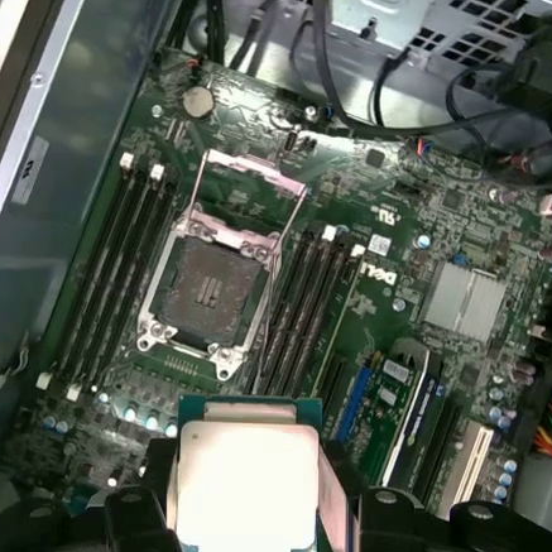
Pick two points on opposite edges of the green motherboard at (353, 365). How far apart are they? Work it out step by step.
Physical size ≈ 30.6 cm
Edge pixels: (74, 256), (510, 427)
Size in the image = √((510 − 74)² + (427 − 256)²) = 468 px
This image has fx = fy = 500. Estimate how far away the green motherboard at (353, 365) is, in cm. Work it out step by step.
Depth = focal length × physical size / size in the image = 500 × 30.6 / 468 = 32.7 cm
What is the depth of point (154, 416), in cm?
32.4
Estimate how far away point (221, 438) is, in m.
0.15
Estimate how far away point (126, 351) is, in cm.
32.7
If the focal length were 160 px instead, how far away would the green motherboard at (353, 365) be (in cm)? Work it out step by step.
Depth = focal length × physical size / size in the image = 160 × 30.6 / 468 = 10.5 cm
